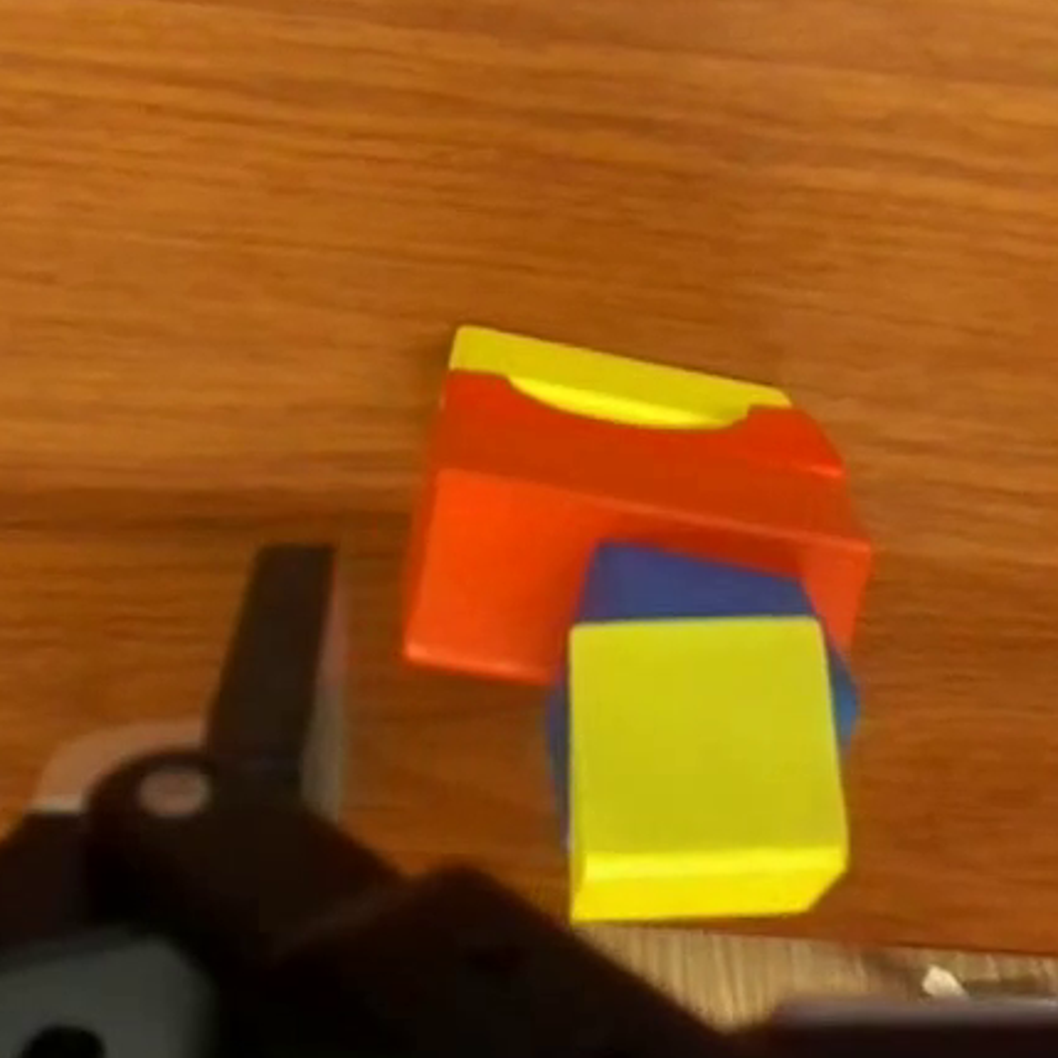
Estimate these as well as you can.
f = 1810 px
The yellow block at (x=704, y=753): how wide? Roughly is fine.
Answer:
3 centimetres.
